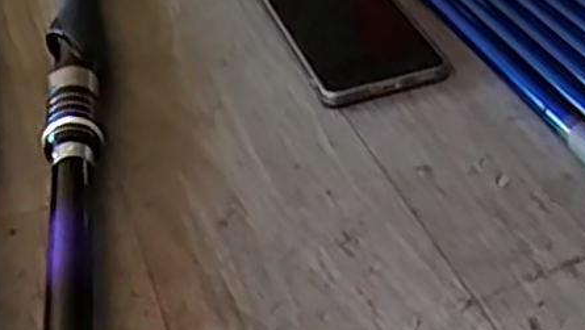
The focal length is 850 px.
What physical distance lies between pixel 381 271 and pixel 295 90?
0.14 m

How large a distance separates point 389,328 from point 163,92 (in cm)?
20.7

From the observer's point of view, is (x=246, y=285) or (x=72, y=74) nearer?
(x=246, y=285)

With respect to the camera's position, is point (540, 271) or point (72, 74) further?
point (72, 74)

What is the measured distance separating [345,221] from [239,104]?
10.7 cm

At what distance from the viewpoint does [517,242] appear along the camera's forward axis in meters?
0.39

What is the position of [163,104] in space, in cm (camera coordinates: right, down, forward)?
(-7.2, -3.4, 48.0)

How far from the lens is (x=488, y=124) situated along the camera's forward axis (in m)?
0.45

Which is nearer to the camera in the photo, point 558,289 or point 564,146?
point 558,289

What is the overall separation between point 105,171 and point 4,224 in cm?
5.5

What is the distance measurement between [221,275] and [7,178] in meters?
0.14

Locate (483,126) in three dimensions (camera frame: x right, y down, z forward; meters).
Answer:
(0.100, -0.020, 0.448)

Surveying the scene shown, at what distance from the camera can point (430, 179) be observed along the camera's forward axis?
16.57 inches

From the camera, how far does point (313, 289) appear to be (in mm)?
371

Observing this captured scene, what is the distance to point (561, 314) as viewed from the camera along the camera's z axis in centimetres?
35.3

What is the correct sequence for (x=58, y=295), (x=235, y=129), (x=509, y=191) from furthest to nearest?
(x=235, y=129) > (x=509, y=191) > (x=58, y=295)

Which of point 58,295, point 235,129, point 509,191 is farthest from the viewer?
point 235,129

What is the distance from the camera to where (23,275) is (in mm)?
389

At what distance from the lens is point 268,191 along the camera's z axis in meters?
0.42

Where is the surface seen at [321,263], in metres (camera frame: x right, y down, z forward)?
(0.013, 0.044, 0.383)

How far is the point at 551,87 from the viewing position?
45.3 cm

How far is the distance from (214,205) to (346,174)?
2.64 inches

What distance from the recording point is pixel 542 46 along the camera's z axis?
18.92 inches
